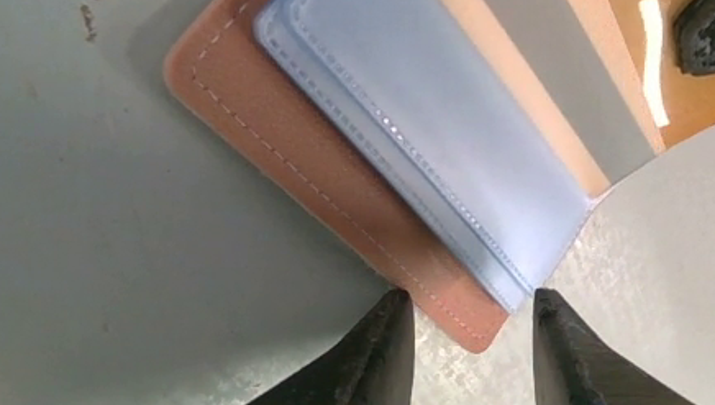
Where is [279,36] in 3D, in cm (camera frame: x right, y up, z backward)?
(-1.1, 2.4, -10.7)

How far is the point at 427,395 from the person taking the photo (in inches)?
6.71

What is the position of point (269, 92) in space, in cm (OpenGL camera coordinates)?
(-1.3, 1.7, -11.1)

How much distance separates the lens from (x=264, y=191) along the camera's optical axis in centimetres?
12.4

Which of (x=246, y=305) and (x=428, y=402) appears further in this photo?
(x=428, y=402)

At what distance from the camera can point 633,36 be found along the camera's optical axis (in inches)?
5.39

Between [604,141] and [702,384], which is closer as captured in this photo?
[604,141]

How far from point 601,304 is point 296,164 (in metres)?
0.122

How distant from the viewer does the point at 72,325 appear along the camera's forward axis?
0.377ft

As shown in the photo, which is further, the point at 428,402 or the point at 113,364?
the point at 428,402

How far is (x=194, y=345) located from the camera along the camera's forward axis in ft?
0.420

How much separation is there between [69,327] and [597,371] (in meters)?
0.079

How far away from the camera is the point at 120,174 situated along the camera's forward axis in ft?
0.361

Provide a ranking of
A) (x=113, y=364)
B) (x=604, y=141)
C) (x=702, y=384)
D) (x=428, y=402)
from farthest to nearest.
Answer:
(x=702, y=384)
(x=428, y=402)
(x=604, y=141)
(x=113, y=364)

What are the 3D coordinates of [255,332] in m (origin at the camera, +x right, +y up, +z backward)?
(-0.018, -0.024, -0.134)

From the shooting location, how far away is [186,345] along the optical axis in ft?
0.417

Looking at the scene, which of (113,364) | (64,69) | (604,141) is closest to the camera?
(64,69)

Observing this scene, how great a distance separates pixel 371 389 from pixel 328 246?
0.047 m

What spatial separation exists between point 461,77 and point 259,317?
5.7 cm

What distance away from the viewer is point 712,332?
25.5 cm

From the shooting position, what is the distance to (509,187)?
0.465ft

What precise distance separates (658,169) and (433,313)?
3.41 inches

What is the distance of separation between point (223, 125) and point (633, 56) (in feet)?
0.275
